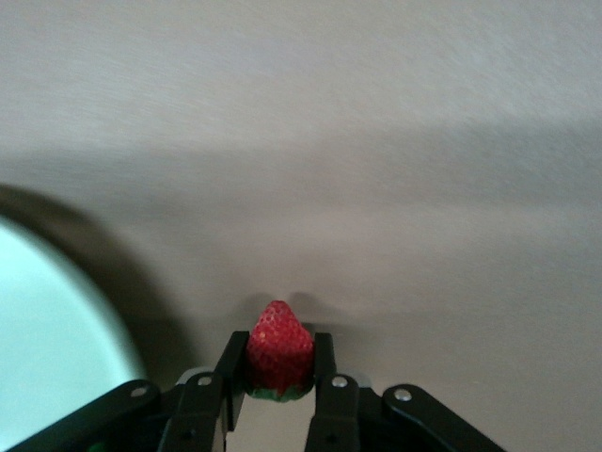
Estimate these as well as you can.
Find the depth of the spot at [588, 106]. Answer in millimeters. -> About 134 mm
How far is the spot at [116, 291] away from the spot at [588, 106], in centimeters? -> About 21.0 cm
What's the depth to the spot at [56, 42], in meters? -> About 0.144 m
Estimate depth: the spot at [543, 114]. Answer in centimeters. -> About 13.6 cm
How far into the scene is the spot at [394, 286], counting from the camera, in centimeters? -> About 15.8 cm
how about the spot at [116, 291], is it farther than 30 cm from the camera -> No
